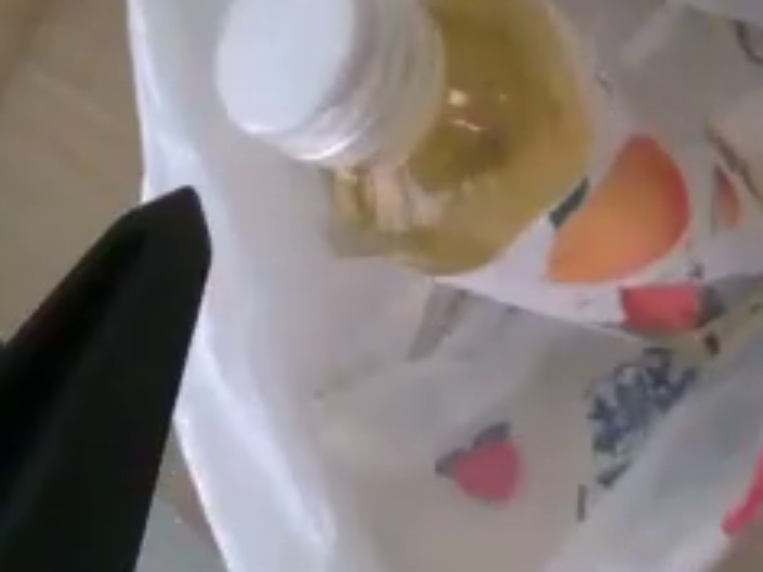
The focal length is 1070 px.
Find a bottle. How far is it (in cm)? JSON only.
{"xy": [413, 82], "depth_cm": 20.6}
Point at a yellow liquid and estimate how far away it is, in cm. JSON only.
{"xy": [443, 206], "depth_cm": 21.6}
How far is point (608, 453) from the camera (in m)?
0.32
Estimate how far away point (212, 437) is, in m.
0.29
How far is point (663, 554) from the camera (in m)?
0.26
